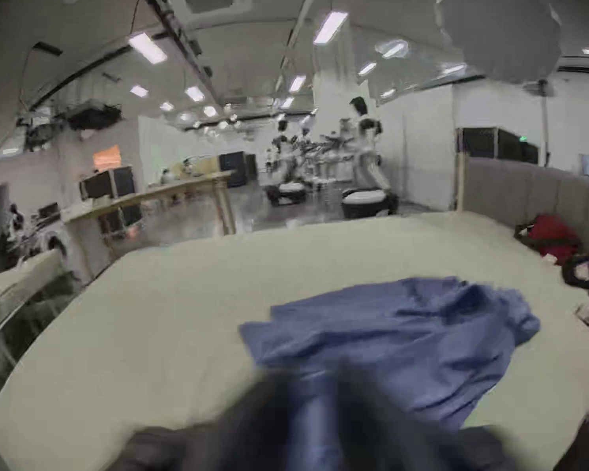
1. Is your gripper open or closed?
The gripper is too blurry at the bottom of the view for me to tell whether it is open or closed.
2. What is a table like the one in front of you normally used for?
A table is normally used for placing things on or working at.
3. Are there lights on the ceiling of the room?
Yes, there are several lit lights on the ceiling.
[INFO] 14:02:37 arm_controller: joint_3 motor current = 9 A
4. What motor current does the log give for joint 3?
The log gives a motor current of 9 A for joint 3.
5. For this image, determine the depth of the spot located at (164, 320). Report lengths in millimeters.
477 mm
